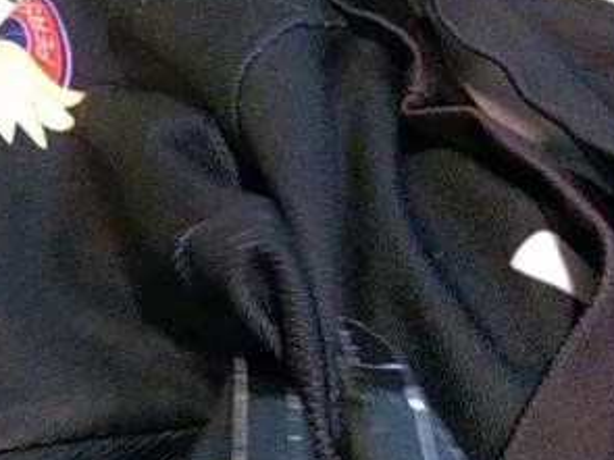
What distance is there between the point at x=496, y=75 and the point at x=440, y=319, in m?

That's roughly 0.038m.

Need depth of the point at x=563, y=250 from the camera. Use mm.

I'd say 113mm.

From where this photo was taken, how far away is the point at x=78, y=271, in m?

It's roughly 0.131m from the lens.

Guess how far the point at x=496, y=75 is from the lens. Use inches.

4.9in from the camera.

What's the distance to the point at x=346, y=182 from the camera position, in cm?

It's roughly 12.3cm from the lens.

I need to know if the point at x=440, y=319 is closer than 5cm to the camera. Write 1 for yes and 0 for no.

0

